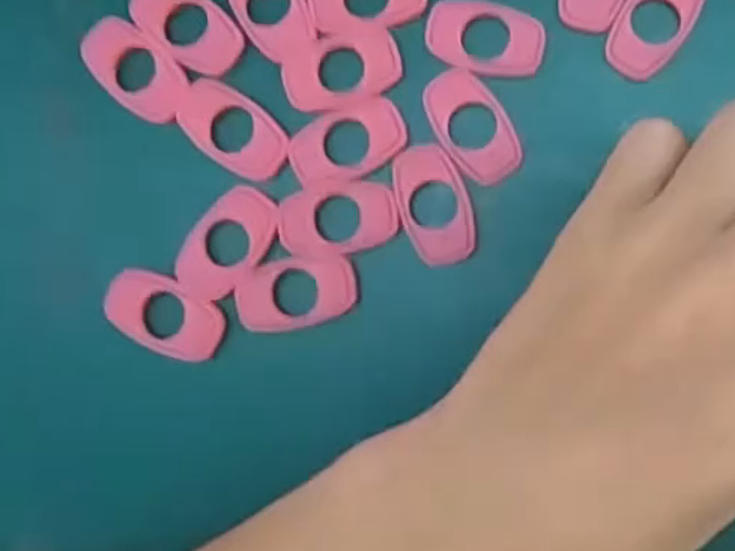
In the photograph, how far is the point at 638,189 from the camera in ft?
0.599

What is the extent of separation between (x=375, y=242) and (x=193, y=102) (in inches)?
2.52

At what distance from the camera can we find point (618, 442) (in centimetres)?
16.1

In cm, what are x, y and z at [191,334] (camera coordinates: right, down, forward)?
(-4.6, 1.5, 25.2)

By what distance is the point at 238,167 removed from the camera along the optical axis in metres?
0.245

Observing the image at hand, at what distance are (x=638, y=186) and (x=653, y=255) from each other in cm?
2.0

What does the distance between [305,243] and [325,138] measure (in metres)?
0.029

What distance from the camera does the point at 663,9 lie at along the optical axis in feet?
0.713

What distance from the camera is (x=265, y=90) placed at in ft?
0.806

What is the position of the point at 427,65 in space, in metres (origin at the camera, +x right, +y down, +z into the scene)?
(0.016, -0.057, 0.234)

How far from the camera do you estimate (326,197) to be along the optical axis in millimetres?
243

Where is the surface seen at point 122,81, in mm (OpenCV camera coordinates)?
(-68, -56, 259)

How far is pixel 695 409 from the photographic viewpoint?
0.511 feet

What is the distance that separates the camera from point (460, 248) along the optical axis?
0.234 m

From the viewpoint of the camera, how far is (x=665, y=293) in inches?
6.51
